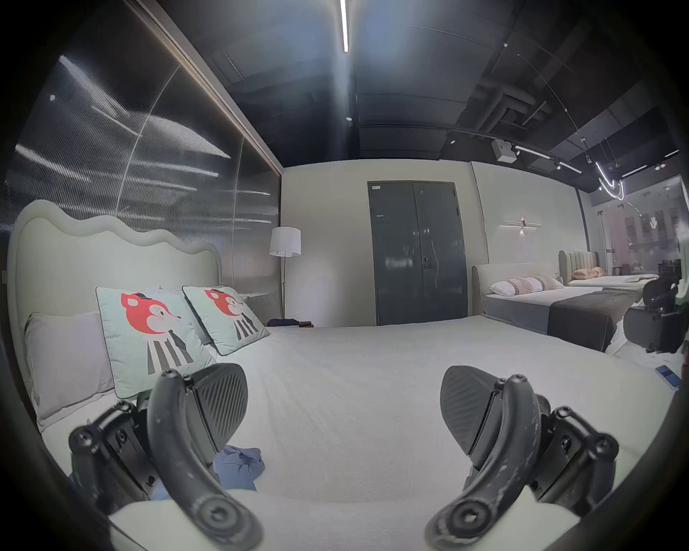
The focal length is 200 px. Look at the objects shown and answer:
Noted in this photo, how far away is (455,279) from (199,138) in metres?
3.494

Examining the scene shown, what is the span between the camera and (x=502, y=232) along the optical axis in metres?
2.692

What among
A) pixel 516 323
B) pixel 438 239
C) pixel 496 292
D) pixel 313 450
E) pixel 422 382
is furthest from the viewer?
pixel 438 239

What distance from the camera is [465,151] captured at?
2802 mm

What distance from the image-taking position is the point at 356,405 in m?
0.430

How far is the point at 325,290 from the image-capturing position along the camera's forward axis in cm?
291.7

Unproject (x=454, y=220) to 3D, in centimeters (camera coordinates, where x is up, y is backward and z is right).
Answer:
(87.1, -280.5, 169.1)

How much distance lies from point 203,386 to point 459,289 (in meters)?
3.259

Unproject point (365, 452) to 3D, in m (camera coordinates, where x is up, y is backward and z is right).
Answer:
(-0.307, -0.269, 0.035)

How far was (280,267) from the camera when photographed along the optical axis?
2934mm

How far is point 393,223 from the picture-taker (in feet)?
9.478

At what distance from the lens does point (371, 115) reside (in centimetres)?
197.9

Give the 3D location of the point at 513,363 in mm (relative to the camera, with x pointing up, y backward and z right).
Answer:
(-286, -482, 555)

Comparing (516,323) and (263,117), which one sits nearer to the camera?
(516,323)

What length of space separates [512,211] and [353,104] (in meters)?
3.065

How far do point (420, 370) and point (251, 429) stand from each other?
50.9 cm

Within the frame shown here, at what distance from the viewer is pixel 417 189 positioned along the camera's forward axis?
9.398ft

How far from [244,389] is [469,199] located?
11.955 feet

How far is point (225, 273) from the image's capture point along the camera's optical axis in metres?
1.633

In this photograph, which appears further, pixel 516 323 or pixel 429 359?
pixel 516 323

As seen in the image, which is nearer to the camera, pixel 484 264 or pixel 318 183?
pixel 484 264

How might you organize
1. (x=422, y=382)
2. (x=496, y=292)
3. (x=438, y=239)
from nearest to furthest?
(x=422, y=382), (x=496, y=292), (x=438, y=239)

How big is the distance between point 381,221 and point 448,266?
120.6cm
